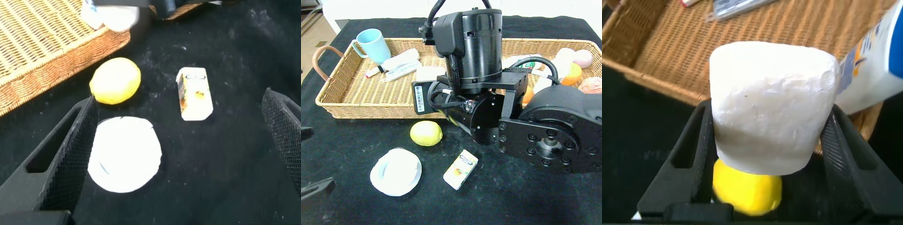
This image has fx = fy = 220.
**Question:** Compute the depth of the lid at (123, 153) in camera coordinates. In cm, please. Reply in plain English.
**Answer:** The lid at (123, 153) appears at a camera distance of 31.2 centimeters.

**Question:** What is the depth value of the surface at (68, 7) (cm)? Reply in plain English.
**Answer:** The z-distance from the camera to the surface at (68, 7) is 41.6 centimeters.

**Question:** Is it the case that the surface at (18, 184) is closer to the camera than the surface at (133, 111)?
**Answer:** yes

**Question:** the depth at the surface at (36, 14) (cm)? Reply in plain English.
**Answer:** The range from the camera to the surface at (36, 14) is 39.7 centimeters.

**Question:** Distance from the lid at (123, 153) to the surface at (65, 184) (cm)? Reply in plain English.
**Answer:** A string stretched from the surface at (65, 184) to the lid at (123, 153) would measure 22.9 centimeters.

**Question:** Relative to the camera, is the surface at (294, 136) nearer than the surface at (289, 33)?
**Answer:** yes

